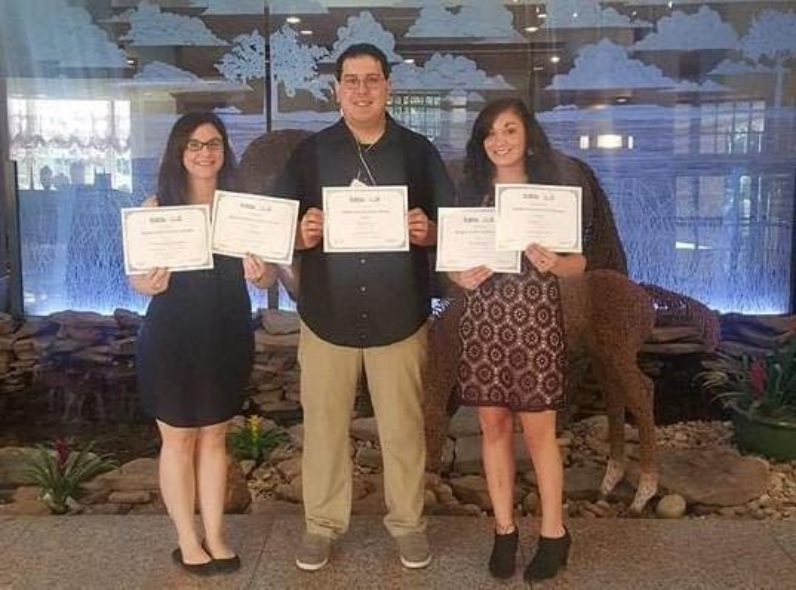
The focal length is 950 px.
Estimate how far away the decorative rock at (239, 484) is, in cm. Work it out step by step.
Opposite edges: (235, 461), (231, 514)
Real size ≈ 21.1 cm
Size in pixels = √((235 - 231)² + (514 - 461)²) = 53 px
Distance = focal length × real size / size in pixels = 950 × 21.1 / 53 = 378.2 cm
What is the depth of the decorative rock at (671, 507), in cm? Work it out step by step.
Opposite edges: (655, 506), (687, 506)
Real size ≈ 12.3 cm
Size in pixels = 687 - 655 = 32 px
Distance = focal length × real size / size in pixels = 950 × 12.3 / 32 = 365.2 cm
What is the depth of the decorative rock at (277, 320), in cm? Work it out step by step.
Opposite edges: (260, 322), (299, 322)
Real size ≈ 20.5 cm
Size in pixels = 299 - 260 = 39 px
Distance = focal length × real size / size in pixels = 950 × 20.5 / 39 = 499.4 cm
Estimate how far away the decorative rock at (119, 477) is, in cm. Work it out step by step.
Opposite edges: (86, 485), (158, 483)
Real size ≈ 30.8 cm
Size in pixels = √((158 - 86)² + (485 - 483)²) = 72 px
Distance = focal length × real size / size in pixels = 950 × 30.8 / 72 = 406.4 cm
